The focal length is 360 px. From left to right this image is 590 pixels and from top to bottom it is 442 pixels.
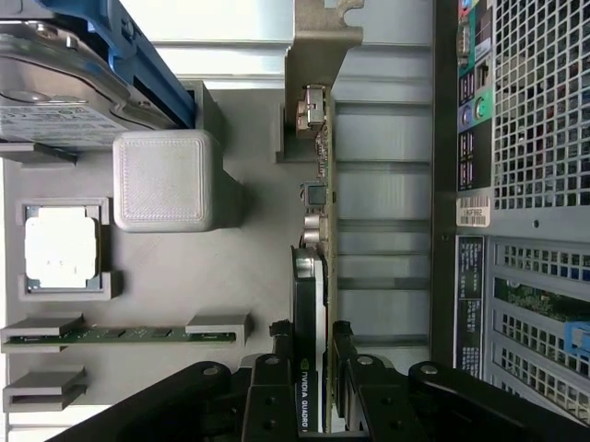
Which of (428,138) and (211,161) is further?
(428,138)

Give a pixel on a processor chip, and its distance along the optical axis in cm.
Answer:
(60, 243), 22.2 cm

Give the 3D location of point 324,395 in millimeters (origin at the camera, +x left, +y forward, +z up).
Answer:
(-12, 142, -67)

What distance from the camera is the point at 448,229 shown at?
23.2 cm

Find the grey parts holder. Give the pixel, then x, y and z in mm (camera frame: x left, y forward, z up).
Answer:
(250,267), at (29, 241, -28)

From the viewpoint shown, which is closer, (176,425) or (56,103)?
(176,425)

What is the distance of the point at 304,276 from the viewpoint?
5.80 inches

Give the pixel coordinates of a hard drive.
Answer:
[64,92]

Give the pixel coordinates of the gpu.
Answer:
[318, 231]

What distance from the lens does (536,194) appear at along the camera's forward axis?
0.517 feet

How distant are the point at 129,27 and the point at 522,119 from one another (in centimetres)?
16.9

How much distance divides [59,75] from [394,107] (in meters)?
0.197

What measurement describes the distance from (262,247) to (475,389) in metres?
0.166

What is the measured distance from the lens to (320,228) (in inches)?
6.31

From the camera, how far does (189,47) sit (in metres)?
0.242

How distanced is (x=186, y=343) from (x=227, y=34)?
20.1 centimetres

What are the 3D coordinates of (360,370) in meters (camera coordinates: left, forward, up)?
(-0.019, 0.103, -0.041)

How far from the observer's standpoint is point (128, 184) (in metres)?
0.099

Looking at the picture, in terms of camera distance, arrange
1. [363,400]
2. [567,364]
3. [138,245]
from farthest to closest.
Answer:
[138,245] > [567,364] > [363,400]

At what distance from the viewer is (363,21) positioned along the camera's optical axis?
0.243 meters

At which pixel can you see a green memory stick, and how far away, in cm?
(130,334), 22.4 cm

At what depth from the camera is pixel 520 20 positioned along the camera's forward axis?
0.556 feet
